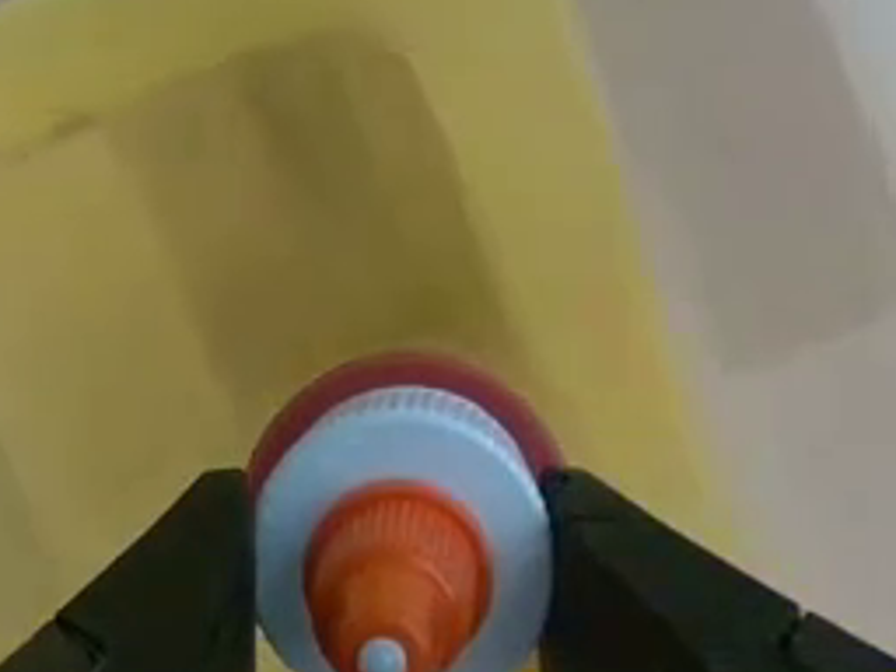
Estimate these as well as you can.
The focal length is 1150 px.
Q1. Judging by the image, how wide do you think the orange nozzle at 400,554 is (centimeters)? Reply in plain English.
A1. Something like 1.6 cm.

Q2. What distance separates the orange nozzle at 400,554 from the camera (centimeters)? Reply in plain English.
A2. The camera is 8.8 cm from the orange nozzle at 400,554.

